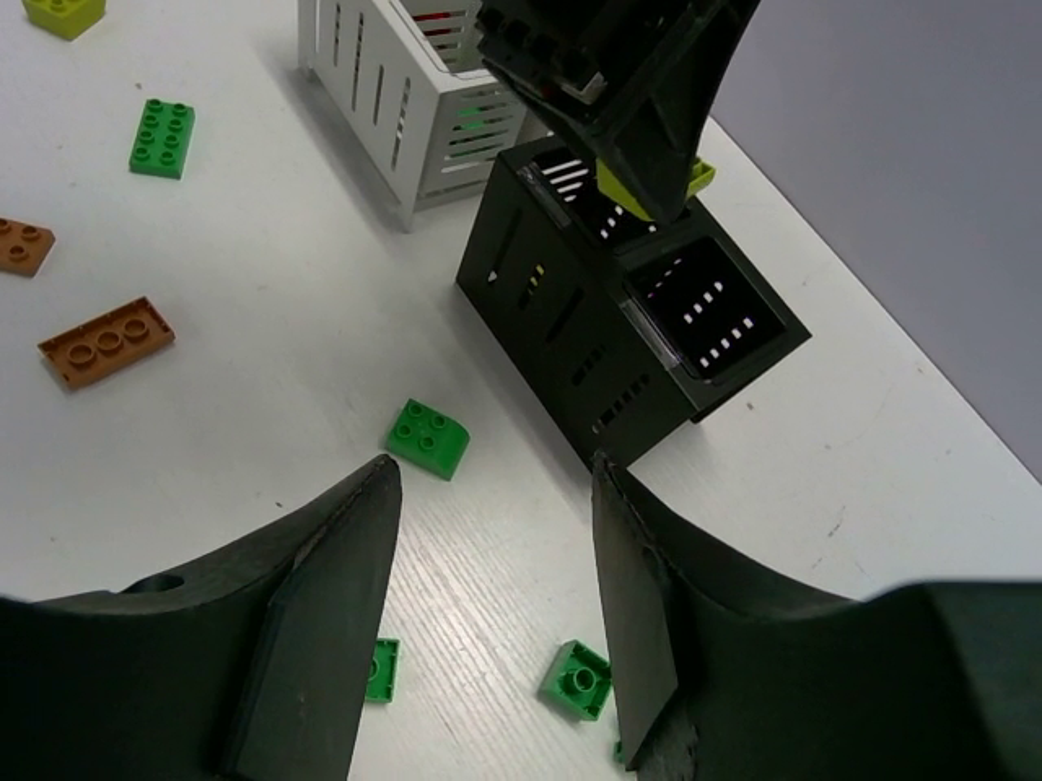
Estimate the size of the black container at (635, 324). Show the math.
Actual size ≈ 18.8 cm
Opposite edges: (511, 150), (707, 412)
Size in pixels = sqrt((707 - 511)^2 + (412 - 150)^2) = 327 px
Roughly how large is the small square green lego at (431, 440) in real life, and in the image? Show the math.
Actual size ≈ 4.7 cm
Opposite edges: (396, 423), (461, 456)
Size in pixels = sqrt((461 - 396)^2 + (456 - 423)^2) = 73 px
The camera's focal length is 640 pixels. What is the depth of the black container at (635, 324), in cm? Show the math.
Depth = focal length * actual size / size in pixels = 640 * 18.8 / 327 = 36.8 cm
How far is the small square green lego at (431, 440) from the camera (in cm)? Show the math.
Depth = focal length * actual size / size in pixels = 640 * 4.7 / 73 = 41.2 cm
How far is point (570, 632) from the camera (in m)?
0.392
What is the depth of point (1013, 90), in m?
0.467
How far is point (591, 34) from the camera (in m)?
0.204
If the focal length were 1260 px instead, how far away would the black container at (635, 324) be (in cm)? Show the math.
Depth = focal length * actual size / size in pixels = 1260 * 18.8 / 327 = 72.4 cm
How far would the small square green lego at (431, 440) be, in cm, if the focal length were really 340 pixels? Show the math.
Depth = focal length * actual size / size in pixels = 340 * 4.7 / 73 = 21.9 cm
